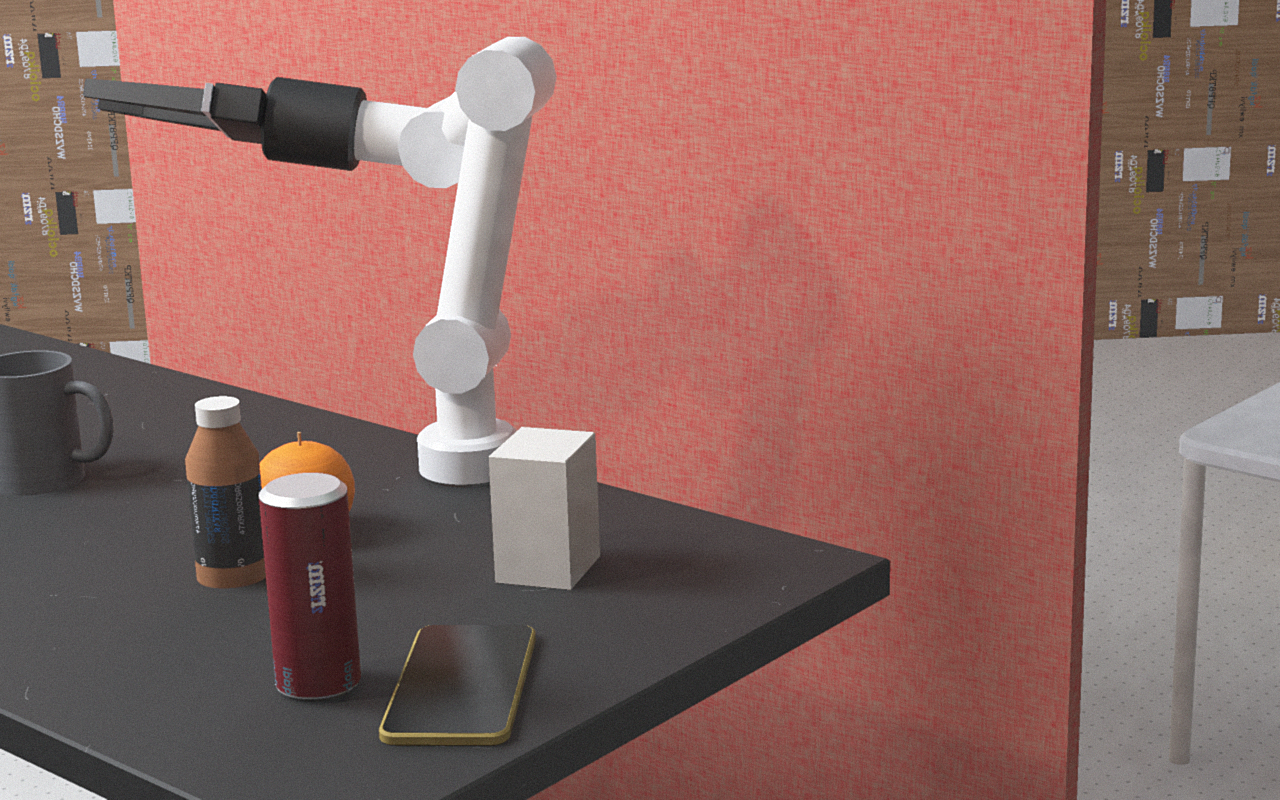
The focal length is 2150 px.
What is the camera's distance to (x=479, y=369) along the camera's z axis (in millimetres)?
1659

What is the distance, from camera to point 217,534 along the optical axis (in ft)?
4.900

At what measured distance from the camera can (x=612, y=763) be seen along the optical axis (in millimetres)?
2136

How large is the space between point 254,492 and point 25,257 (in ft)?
10.951

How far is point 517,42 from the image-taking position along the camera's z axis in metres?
1.616

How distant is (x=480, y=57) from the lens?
1583 mm

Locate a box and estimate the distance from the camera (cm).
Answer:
(544, 507), 147.1 cm

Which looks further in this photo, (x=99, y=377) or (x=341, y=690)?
(x=99, y=377)

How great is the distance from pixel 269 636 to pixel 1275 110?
3729 mm

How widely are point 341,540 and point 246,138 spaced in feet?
1.713

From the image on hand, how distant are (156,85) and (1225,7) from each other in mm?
3424

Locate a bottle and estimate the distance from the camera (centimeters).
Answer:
[224, 497], 148.6 centimeters

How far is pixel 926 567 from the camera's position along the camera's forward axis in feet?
5.971

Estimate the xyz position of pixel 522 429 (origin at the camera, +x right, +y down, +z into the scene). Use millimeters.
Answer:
(-83, 21, 1523)

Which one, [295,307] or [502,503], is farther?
[295,307]

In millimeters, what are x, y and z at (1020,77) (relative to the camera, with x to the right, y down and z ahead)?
(291, -246, 1643)

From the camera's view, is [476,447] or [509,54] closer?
[509,54]

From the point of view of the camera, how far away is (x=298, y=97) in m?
1.662

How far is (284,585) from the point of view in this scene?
4.271 ft
